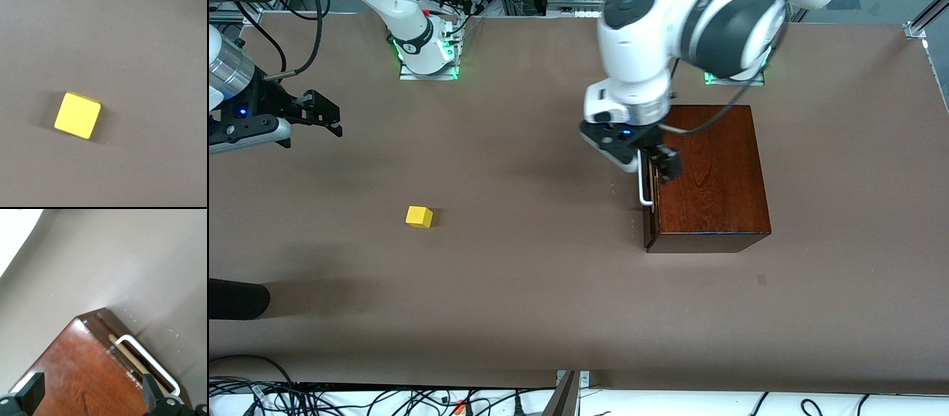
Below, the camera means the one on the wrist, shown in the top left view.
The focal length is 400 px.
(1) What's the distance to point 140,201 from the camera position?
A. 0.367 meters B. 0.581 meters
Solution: B
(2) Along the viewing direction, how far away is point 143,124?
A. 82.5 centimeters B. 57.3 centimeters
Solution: B
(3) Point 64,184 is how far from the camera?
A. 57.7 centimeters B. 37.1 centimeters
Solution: A
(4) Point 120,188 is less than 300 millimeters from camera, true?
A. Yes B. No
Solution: B
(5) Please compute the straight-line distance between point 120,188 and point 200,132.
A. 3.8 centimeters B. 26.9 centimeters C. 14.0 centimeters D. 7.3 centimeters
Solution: C
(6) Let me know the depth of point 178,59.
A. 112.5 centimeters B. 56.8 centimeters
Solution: B
